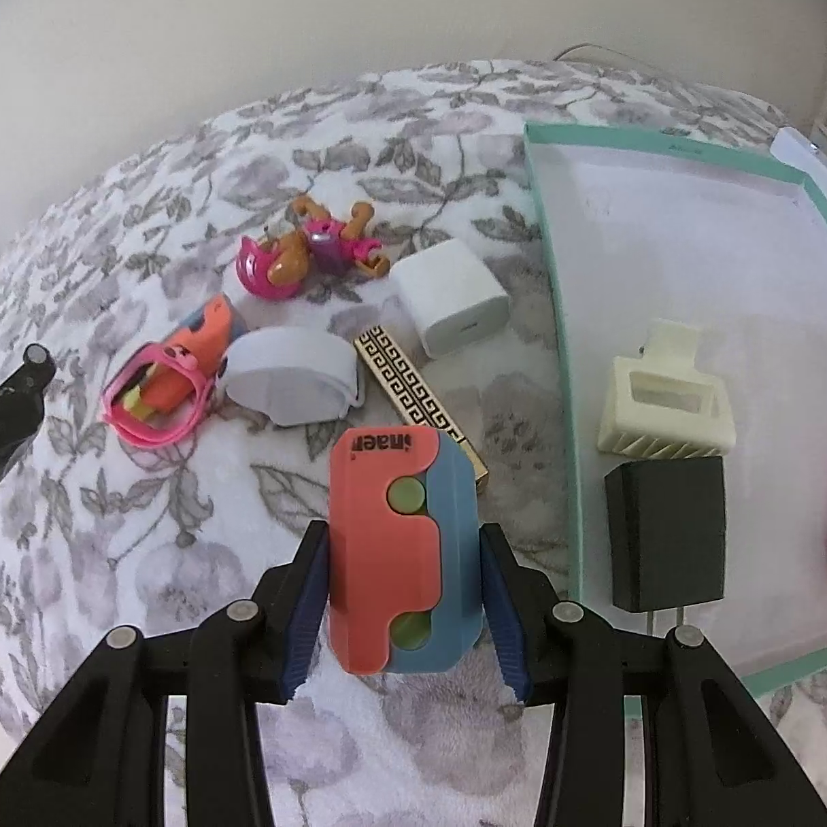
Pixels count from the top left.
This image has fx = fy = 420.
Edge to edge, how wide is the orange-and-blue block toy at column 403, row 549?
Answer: 4.1 centimeters
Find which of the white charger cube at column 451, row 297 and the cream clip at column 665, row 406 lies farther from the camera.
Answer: the white charger cube
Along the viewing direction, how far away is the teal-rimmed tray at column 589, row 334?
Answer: 17.5 centimeters
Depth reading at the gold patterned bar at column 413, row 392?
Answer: 16.4 centimeters
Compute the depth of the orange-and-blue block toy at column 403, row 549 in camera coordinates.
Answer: 10.7 centimeters
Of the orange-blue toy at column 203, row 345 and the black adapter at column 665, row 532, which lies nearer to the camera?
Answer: the black adapter
